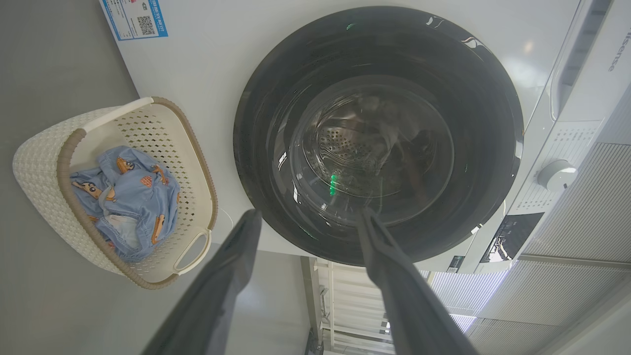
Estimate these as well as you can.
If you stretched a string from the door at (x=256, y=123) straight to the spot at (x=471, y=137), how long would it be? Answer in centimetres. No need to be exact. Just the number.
33
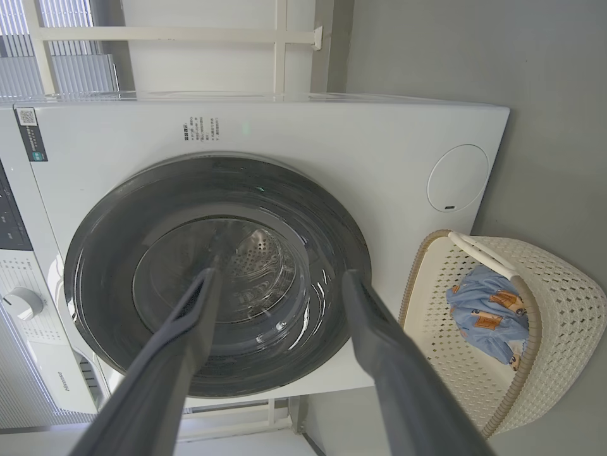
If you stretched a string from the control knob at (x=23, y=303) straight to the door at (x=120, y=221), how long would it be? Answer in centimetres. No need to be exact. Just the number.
23
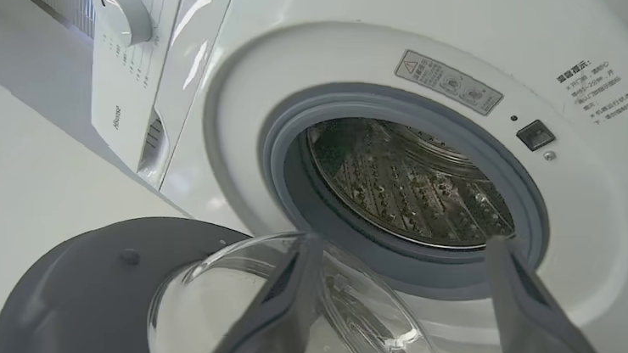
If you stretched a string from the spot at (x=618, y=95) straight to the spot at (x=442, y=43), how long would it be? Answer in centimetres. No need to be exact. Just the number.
11
